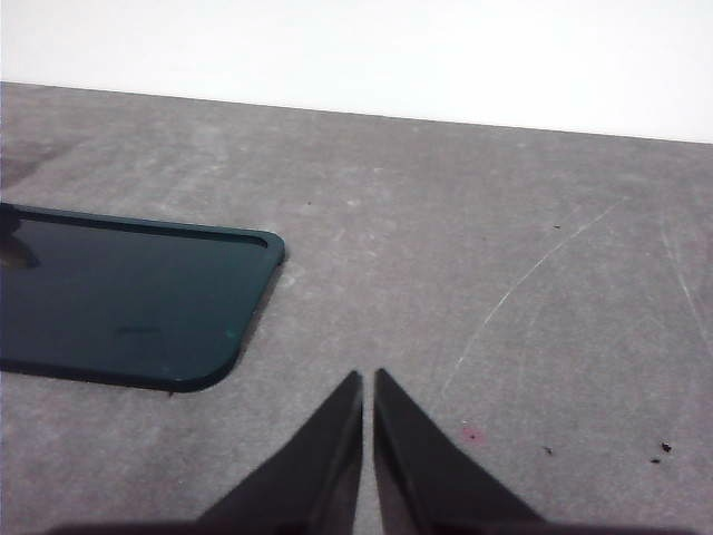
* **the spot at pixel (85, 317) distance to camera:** 12.2 in
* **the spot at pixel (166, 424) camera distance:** 9.9 in
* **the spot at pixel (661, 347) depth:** 12.6 in
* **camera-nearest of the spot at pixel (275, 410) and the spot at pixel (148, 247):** The spot at pixel (275, 410)
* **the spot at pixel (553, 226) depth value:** 17.8 in
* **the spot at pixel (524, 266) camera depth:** 15.5 in
